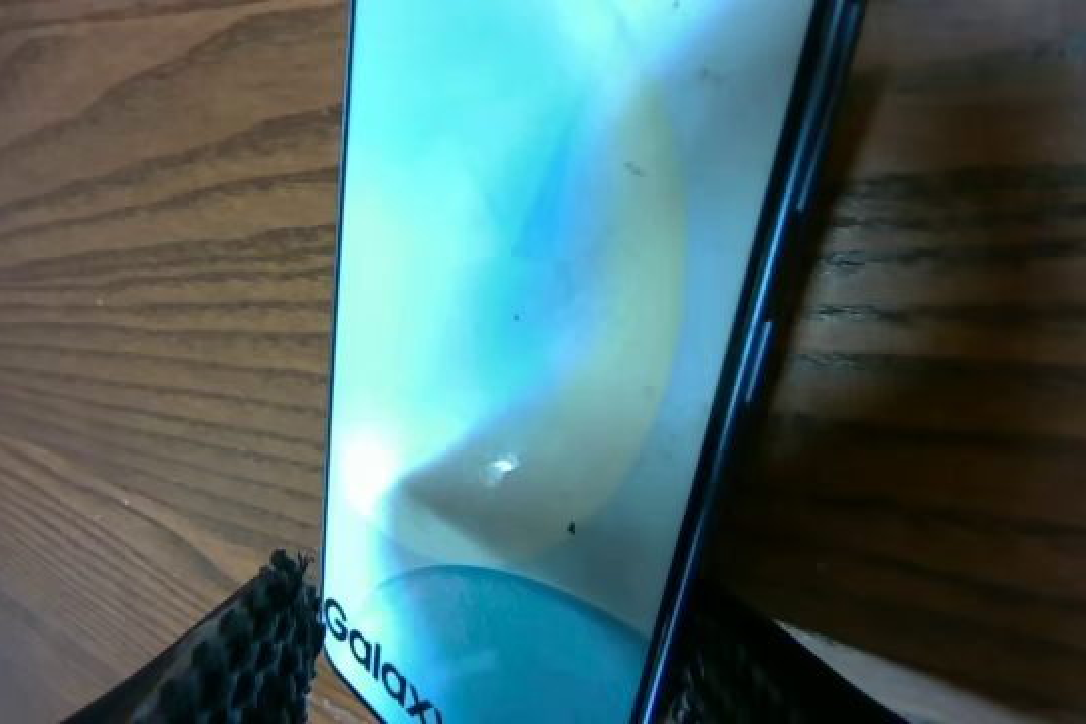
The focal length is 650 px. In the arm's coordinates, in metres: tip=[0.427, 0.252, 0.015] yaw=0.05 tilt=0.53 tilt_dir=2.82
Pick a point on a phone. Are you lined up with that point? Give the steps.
Phone: pixel (588, 133)
Spot straight below the gripper: (513, 588)
Gap right in the image ≈ 0.006 m
Gap up in the image ≈ 0.065 m
Image right, in the arm's axes = (cos(yaw), sin(yaw)) = (cos(0.05), sin(0.05)) = (0.999, 0.050)
Image up, in the arm's axes = (-sin(yaw), cos(yaw)) = (-0.050, 0.999)
Move = gap right × image right + gap up × image up = 0.006 × (0.999, 0.050) + 0.065 × (-0.050, 0.999) = (0.003, 0.065) m
Goal = tip + move = (0.427, 0.252) + (0.003, 0.065) = (0.430, 0.317) m
Distance to move = √(0.003² + 0.065²) = 0.065 m
Lined up (within 0.02 m)? 0.065 ≥ 0.02, so no
